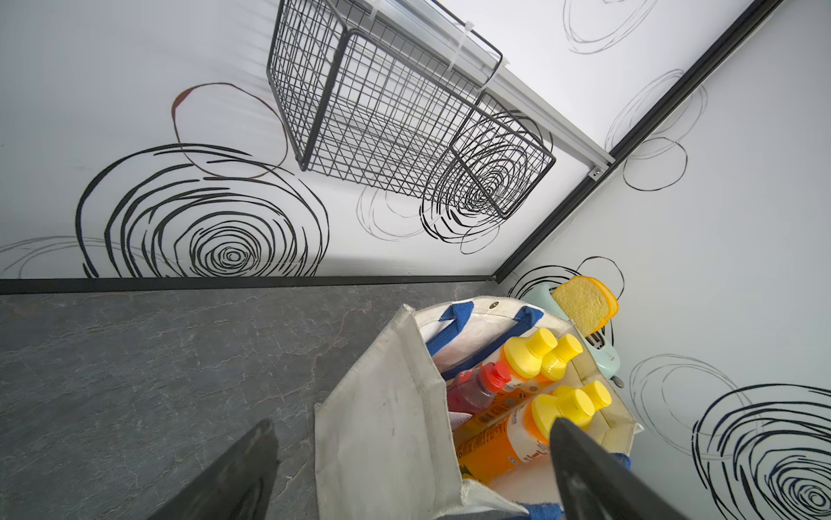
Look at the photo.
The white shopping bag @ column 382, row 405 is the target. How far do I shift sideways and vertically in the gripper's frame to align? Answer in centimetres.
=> To line the gripper up with the white shopping bag @ column 382, row 405 in its own frame, it should move 2.9 cm to the left and 15.2 cm down.
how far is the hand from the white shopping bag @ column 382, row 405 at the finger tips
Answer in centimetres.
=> About 20.2 cm from the white shopping bag @ column 382, row 405.
